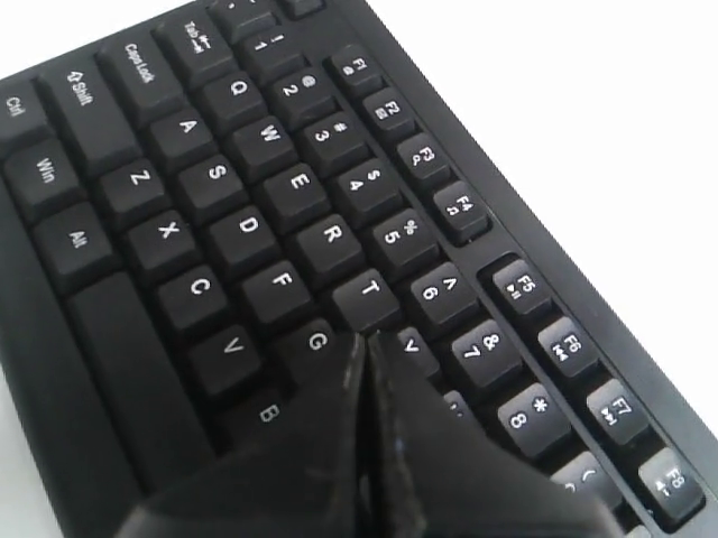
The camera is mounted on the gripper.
Is the gripper's aim off the keyboard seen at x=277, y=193 by no more than 0.02 meters?
Answer:
No.
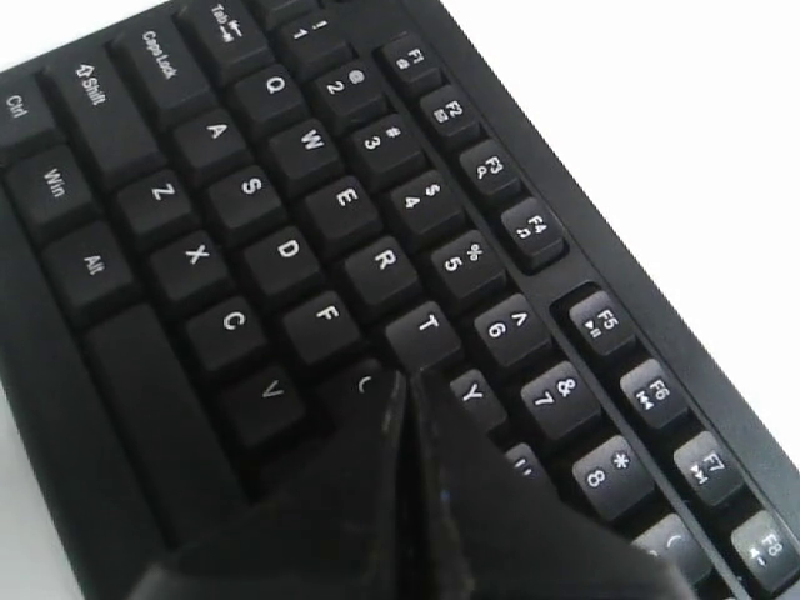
Is the gripper's aim off the keyboard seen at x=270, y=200 by no more than 0.024 meters?
Answer:
No.
